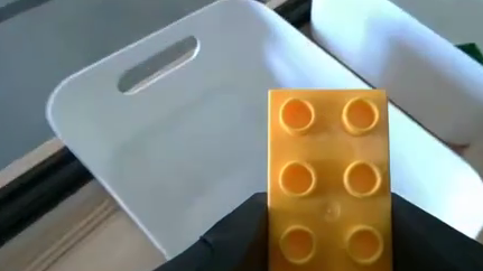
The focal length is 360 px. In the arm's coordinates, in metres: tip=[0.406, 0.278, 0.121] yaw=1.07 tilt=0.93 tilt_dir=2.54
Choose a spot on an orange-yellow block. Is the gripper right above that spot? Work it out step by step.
Orange-yellow block: at (327, 213)
Spot straight below the gripper: (327, 212)
Gap right in the picture ≈ -0.003 m
Gap up in the picture ≈ -0.006 m
Picture right, in the arm's axes = (cos(yaw), sin(yaw)) = (cos(1.07), sin(1.07)) = (0.480, 0.877)
Picture up, in the arm's axes = (-sin(yaw), cos(yaw)) = (-0.877, 0.480)
Move = gap right × picture right + gap up × picture up = -0.003 × (0.480, 0.877) + (-0.006) × (-0.877, 0.480) = (0.004, -0.006) m
Target = tip + move = (0.406, 0.278) + (0.004, -0.006) = (0.410, 0.272) m
Distance to move = √(0.004² + (-0.006)²) = 0.007 m
Lined up (within 0.02 m)? 0.007 < 0.02, so yes
